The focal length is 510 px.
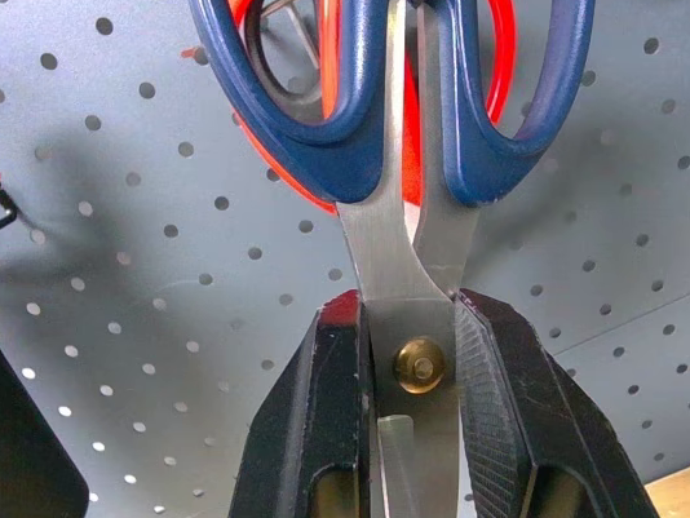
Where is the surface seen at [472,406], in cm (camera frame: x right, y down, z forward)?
(2.1, 2.5, 8.4)

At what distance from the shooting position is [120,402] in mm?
264

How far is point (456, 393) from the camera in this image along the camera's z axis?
9.6 centimetres

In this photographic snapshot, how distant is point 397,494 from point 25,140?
0.673ft

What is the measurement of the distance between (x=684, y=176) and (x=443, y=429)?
19.7 cm

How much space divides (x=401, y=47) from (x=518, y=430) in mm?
67

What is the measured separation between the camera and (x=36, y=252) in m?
0.232

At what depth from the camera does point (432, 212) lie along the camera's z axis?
0.093 metres

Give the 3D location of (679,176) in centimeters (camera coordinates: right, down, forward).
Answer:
(15.1, -3.8, 22.4)

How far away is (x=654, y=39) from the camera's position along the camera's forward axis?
204 millimetres

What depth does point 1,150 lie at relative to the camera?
214 millimetres

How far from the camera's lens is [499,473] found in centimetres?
6.7

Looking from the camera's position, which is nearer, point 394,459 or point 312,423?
point 312,423

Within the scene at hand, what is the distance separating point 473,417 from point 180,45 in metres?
0.183

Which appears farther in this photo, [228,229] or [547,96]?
[228,229]

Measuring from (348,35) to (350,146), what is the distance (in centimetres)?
1.9

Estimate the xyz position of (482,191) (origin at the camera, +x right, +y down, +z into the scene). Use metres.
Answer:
(0.025, -0.012, 0.091)

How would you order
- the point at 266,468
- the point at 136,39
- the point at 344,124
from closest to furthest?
the point at 266,468 → the point at 344,124 → the point at 136,39

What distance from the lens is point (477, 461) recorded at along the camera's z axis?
3.05 inches

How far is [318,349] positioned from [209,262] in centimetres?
17.0

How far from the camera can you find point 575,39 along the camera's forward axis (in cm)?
9.5

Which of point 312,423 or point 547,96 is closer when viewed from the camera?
point 312,423

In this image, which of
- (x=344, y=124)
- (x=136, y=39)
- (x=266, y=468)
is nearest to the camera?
(x=266, y=468)
